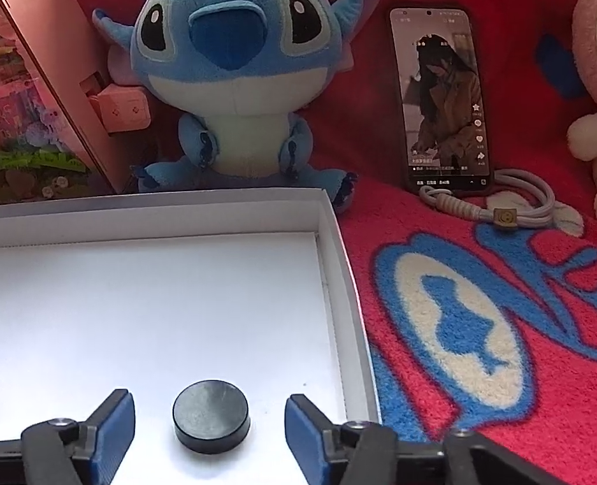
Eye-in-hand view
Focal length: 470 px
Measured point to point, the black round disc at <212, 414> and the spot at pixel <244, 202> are 6in apart.
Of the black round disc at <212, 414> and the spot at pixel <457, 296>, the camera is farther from the spot at pixel <457, 296>.
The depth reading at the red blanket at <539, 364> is 9in.
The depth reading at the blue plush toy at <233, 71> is 11in.
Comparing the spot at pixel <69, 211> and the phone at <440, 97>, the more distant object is the phone at <440, 97>.
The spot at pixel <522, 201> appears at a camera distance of 14in.
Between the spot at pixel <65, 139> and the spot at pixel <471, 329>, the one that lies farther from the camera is the spot at pixel <65, 139>.
